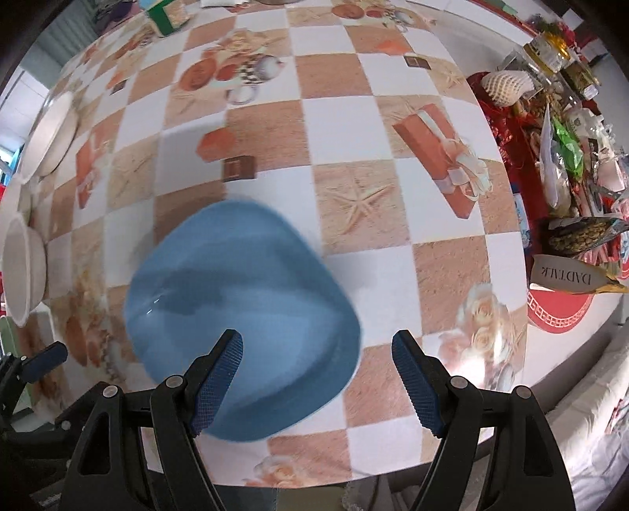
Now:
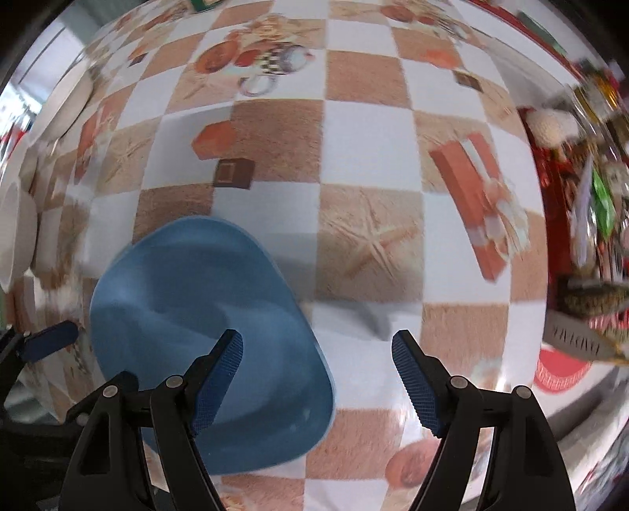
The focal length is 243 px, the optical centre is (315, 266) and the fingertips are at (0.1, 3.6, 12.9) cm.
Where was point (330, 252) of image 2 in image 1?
[330, 216]
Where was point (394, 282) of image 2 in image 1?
[385, 231]
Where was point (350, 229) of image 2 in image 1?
[342, 196]
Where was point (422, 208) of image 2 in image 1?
[396, 170]
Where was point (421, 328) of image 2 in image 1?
[414, 265]
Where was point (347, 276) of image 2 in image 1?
[346, 233]
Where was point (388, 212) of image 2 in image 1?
[370, 178]
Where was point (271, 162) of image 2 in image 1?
[269, 155]
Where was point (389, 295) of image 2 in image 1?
[383, 242]
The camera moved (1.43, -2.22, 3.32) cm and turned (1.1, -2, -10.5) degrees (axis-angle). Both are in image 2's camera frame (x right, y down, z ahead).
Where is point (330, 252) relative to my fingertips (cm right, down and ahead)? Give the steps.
In image 1: (330, 216)
Lens distortion: small
Corrected for the turn = (330, 216) rotated by (-1.1, 2, 10.5) degrees = (347, 225)
Shift in y = 225 - 252 = -27 px
Pixels from centre = 225 - 266 = -41 px
Depth = (focal length · move down - pixels from centre · move ahead) / shift = (243 · (-2.22) - (-41) · 3.32) / (-27) = (-539.46 - (-136.12)) / (-27) = -403.34 / (-27) = 14.9 cm
Right of the camera = (x - centre x) · depth / focal length = (330 - 315) · 14.9 / 243 = 0.9 cm
Down from the camera = (y - centre y) · depth / focal length = (252 - 266) · 14.9 / 243 = -0.9 cm
From the fingertips = (right, down, depth) - fingertips = (0.9, -0.9, 14.9) - (0.1, 3.6, 12.9) = (0.8, -4.5, 2.0) cm
Between the fingers? no
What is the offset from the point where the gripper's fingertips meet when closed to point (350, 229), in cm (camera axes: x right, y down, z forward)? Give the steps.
In image 1: (342, 196)
Lens distortion: too large to triangulate
Depth ≈ 14.1 cm
Right of the camera = (x - centre x) · depth / focal length = (350 - 315) · 14.1 / 243 = 2.0 cm
Down from the camera = (y - centre y) · depth / focal length = (229 - 266) · 14.1 / 243 = -2.1 cm
From the fingertips = (right, down, depth) - fingertips = (2.0, -2.1, 14.1) - (0.1, 3.6, 12.9) = (1.9, -5.7, 1.2) cm
Between the fingers? no
